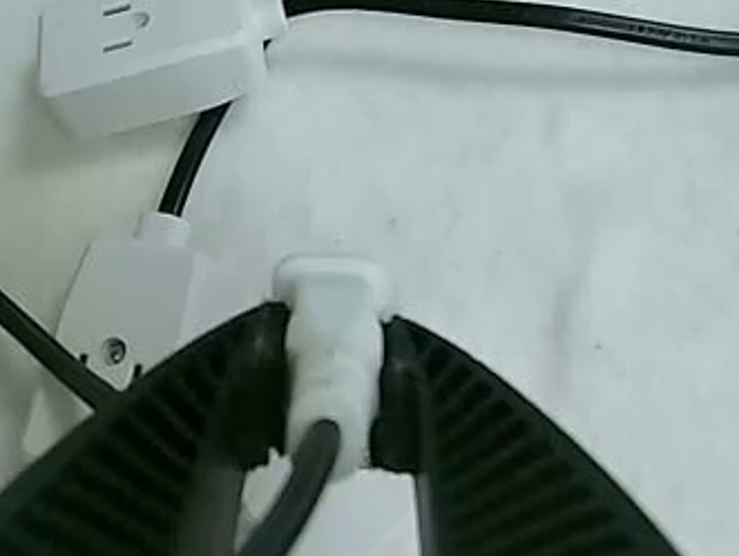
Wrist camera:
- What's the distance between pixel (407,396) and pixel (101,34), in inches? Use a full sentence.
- The distance of pixel (407,396) from pixel (101,34) is about 5.3 in.
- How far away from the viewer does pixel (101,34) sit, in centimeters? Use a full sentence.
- The z-distance from the camera to pixel (101,34) is 22.1 cm.
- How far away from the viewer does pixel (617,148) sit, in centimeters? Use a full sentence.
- Pixel (617,148) is at a depth of 22.4 cm.
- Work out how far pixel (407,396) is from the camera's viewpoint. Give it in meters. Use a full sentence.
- The distance between the lens and pixel (407,396) is 0.122 m.
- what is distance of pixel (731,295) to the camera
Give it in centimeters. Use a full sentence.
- Pixel (731,295) is at a depth of 21.3 cm.
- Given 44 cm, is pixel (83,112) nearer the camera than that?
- yes
